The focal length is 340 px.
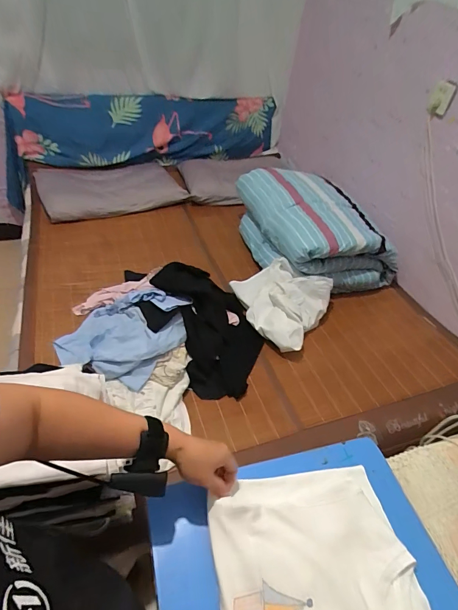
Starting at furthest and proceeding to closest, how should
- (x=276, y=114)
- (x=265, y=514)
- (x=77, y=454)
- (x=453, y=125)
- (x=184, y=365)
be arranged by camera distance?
(x=276, y=114)
(x=453, y=125)
(x=184, y=365)
(x=265, y=514)
(x=77, y=454)

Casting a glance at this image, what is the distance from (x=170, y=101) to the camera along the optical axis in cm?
213.8

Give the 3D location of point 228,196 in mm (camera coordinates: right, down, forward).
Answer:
(-3, -593, 1904)

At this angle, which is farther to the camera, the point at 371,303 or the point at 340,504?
the point at 371,303

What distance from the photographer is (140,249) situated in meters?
1.509

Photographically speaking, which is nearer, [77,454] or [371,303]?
[77,454]

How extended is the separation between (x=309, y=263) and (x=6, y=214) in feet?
6.307

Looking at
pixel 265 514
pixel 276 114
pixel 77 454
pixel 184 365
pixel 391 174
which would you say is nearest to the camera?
pixel 77 454

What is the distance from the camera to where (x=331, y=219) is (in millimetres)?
1385

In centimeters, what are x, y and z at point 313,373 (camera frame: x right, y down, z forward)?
(28.5, 23.2, 113.5)

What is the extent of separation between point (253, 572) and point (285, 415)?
2.009 ft

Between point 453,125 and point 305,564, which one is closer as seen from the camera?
point 305,564

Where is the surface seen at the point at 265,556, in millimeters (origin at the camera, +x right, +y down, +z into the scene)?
(49, 342, 443)

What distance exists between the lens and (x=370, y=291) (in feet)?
4.863

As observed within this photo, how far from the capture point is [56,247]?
5.030 feet

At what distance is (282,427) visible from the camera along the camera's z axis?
3.261 feet

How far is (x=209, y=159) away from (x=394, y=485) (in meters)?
2.166

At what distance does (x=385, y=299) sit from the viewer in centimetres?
147.0

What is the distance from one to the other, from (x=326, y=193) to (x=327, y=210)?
16.2 cm

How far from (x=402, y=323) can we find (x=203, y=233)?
1.000 metres

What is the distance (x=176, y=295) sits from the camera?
1087mm

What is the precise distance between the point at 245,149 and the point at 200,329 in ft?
5.509

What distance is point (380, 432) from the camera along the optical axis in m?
1.001
